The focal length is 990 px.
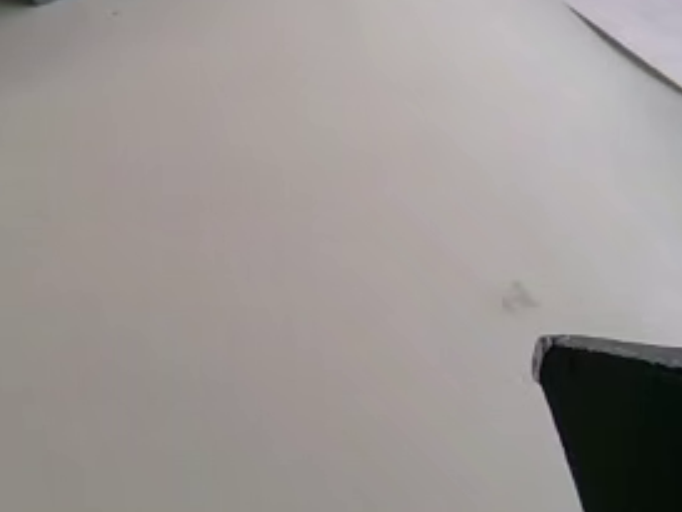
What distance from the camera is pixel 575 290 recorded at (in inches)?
11.32

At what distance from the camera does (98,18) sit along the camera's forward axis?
358 mm

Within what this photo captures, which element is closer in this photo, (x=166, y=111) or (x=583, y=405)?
(x=583, y=405)

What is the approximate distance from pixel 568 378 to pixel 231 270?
177 mm

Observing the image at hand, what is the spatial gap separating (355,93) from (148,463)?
0.547 feet

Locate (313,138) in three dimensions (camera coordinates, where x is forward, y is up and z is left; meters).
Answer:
(0.323, 0.038, 0.010)

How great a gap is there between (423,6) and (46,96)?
0.15 m

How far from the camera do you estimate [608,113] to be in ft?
1.16

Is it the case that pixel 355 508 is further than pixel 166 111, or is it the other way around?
pixel 166 111

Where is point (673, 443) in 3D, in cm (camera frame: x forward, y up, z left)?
(8.6, -1.5, -2.7)

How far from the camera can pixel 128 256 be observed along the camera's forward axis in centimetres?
27.2

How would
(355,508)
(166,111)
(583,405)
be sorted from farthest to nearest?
(166,111)
(355,508)
(583,405)

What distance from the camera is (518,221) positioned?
12.05 inches

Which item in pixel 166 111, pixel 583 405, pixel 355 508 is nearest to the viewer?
pixel 583 405

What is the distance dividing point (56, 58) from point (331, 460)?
0.18 meters

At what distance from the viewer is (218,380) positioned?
0.24 metres

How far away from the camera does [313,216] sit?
29.5 centimetres

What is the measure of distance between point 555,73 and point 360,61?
0.07m

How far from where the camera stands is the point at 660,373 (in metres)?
0.09

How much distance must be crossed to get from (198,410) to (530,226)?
0.12m

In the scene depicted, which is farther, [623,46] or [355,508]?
[623,46]

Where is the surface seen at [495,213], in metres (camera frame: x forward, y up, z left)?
(0.308, 0.012, -0.045)

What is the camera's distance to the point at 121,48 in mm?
346
